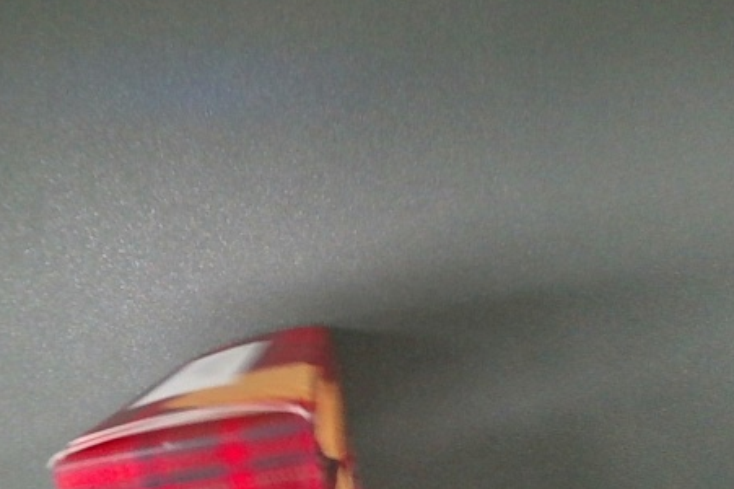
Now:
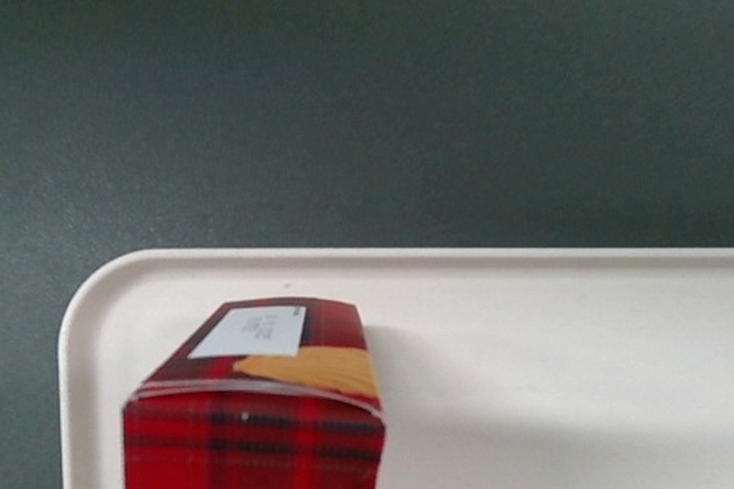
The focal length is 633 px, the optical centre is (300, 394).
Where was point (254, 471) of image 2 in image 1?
moved
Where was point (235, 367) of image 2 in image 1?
moved
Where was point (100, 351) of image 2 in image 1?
out of view
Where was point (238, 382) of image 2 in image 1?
moved
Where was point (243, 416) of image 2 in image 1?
moved
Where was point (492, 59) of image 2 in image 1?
out of view
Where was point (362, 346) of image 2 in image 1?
moved
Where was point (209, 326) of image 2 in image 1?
moved
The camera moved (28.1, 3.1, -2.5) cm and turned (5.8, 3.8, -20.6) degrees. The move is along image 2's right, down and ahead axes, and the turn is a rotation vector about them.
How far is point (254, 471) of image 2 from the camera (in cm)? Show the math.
Same point in image 1: it moved, so can't triangulate
Depth ≈ 9.7 cm
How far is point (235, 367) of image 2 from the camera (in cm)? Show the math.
Same point in image 1: it moved, so can't triangulate
Depth ≈ 10.8 cm
